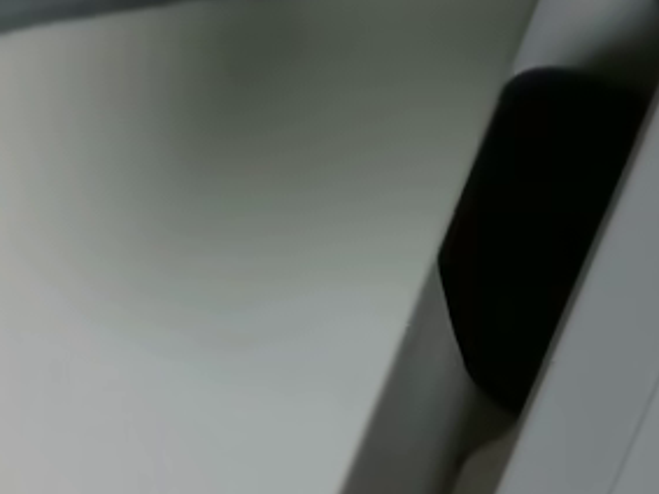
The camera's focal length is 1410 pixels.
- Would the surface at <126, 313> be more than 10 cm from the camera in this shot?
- yes
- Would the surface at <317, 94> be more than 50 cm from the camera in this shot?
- no
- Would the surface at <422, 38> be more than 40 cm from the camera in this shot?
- no
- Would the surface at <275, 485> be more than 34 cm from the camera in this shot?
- no
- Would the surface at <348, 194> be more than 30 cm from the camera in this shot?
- no
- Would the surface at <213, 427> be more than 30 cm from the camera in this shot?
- no
